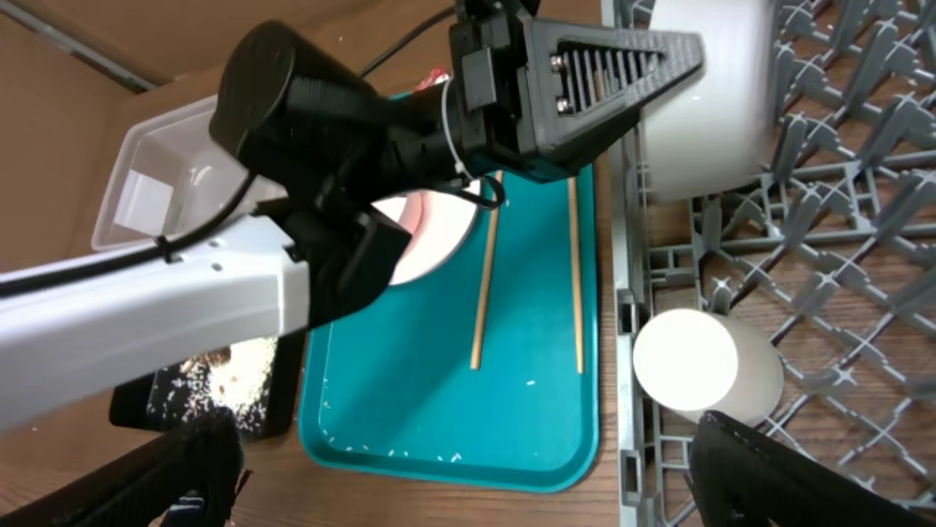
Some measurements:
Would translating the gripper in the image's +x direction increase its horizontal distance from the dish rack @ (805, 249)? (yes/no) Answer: no
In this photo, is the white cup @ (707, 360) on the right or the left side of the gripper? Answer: right
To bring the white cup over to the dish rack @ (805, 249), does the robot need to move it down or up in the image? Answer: up
